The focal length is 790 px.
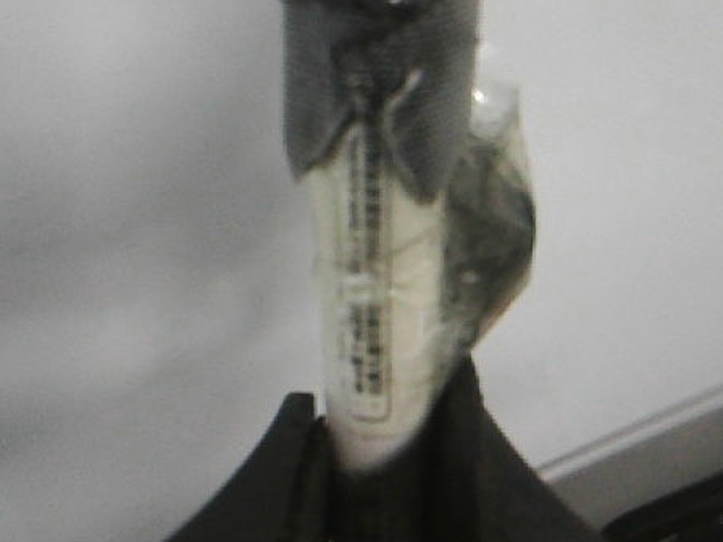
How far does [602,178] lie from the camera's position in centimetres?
20.2

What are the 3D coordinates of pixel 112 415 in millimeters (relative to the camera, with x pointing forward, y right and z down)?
(206, -64, 37)

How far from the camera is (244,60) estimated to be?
0.150 m

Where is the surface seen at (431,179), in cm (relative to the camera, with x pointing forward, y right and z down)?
(8.5, 0.8, -1.0)

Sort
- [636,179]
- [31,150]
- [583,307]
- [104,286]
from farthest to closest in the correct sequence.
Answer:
[583,307] > [636,179] > [104,286] > [31,150]

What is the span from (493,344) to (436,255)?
0.495 feet

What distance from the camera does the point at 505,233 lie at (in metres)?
0.100

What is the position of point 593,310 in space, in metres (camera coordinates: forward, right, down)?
(0.240, 0.071, 0.012)

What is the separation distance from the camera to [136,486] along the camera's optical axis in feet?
0.747

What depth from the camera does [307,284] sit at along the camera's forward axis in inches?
7.71

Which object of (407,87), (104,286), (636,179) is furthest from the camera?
(636,179)

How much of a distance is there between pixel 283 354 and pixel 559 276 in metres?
0.081

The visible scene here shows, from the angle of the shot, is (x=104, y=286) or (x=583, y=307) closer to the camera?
(x=104, y=286)

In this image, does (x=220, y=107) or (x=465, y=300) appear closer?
(x=465, y=300)

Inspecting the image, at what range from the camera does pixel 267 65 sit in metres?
0.153

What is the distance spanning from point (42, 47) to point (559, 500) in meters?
0.111

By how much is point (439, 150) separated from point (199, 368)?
0.446 ft

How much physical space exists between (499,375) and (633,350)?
4.8cm

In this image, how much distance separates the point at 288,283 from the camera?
19.4 cm

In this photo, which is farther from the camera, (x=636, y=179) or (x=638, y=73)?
(x=636, y=179)

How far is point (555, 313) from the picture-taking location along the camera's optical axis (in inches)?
9.29

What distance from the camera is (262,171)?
169mm

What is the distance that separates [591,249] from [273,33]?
0.377 feet
